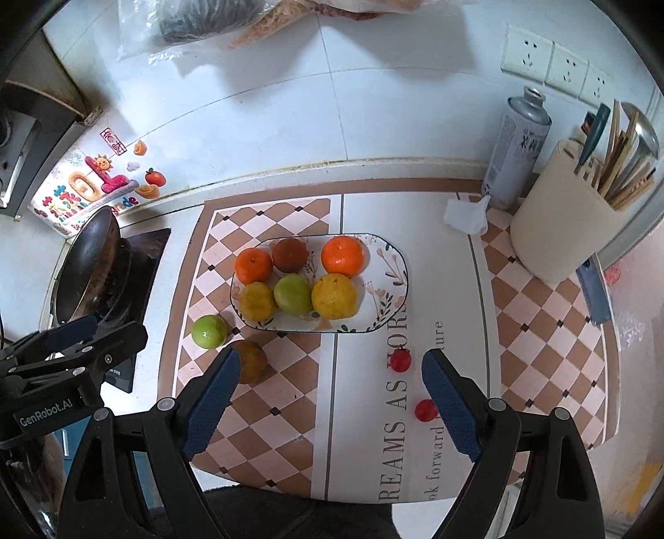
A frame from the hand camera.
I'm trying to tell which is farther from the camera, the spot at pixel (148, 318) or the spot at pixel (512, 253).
The spot at pixel (148, 318).

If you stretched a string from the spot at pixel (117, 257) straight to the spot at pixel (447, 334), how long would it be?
~654 millimeters.

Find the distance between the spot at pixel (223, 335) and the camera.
~378 millimeters.

